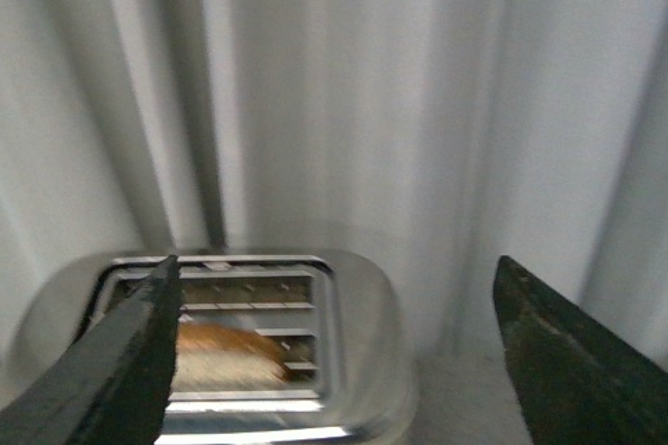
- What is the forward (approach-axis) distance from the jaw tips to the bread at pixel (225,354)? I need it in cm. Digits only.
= 13.0
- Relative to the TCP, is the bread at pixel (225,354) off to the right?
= nope
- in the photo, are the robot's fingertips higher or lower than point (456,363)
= higher
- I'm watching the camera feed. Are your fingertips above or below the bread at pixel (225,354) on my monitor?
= above
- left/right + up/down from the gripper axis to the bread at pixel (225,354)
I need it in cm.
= left: 4.0; down: 18.2
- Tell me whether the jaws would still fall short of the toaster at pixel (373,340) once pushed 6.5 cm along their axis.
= yep
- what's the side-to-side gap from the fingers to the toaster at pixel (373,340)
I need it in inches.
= right: 1.9
